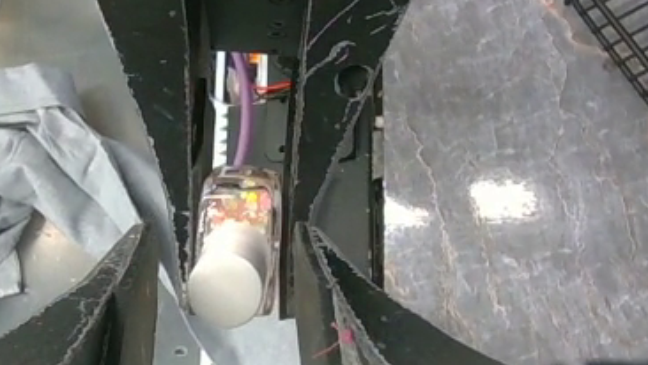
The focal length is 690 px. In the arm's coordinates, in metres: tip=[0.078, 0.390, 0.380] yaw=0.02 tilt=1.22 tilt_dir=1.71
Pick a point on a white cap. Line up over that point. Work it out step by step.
White cap: at (229, 273)
Where the gripper would land: (235, 249)
Offset right in the image ≈ -0.002 m
Offset up in the image ≈ -0.006 m
Image right, in the arm's axes = (cos(yaw), sin(yaw)) = (cos(0.02), sin(0.02)) = (1.000, 0.020)
Image up, in the arm's axes = (-sin(yaw), cos(yaw)) = (-0.020, 1.000)
Move = offset right * image right + offset up * image up = -0.002 * (1.000, 0.020) + (-0.006) * (-0.020, 1.000) = (-0.002, -0.006) m
New position = tip + move = (0.078, 0.390) + (-0.002, -0.006) = (0.076, 0.384) m
Distance to move = sqrt((-0.002)^2 + (-0.006)^2) = 0.006 m
Already lined up (within 0.02 m)? 0.006 < 0.02, so yes
